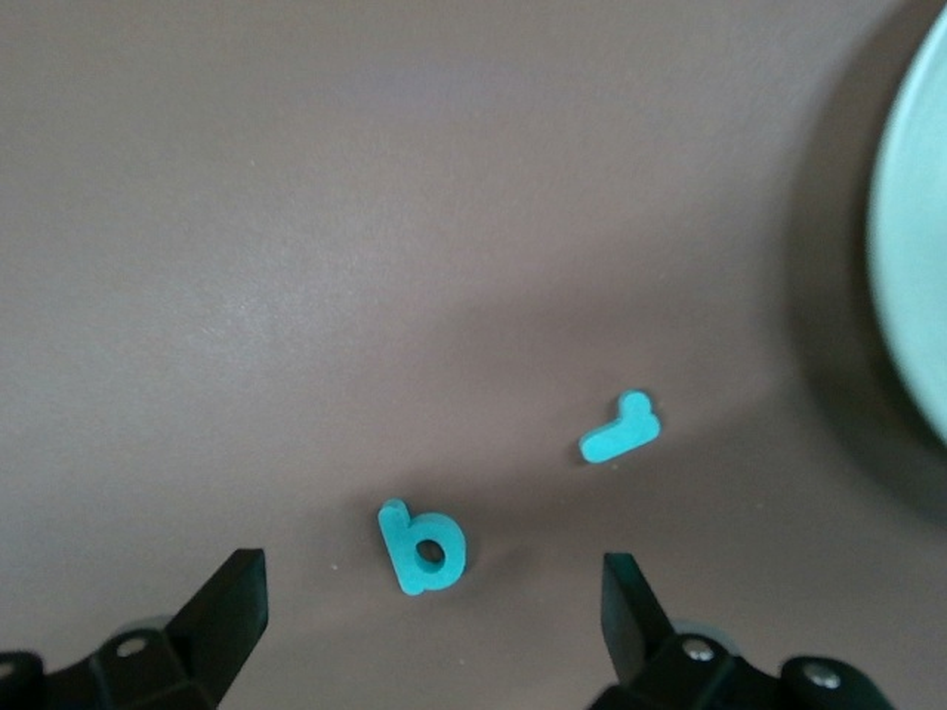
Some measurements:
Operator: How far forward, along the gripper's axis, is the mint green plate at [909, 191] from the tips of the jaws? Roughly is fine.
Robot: About 1 cm, forward only.
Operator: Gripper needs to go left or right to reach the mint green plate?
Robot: Right!
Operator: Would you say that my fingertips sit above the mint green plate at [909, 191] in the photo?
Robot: No.
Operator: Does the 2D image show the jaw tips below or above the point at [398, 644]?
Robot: The jaw tips appear above the point at [398, 644] in the 2D image.
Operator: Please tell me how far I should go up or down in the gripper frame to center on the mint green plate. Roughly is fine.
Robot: A correction of 11 cm up.
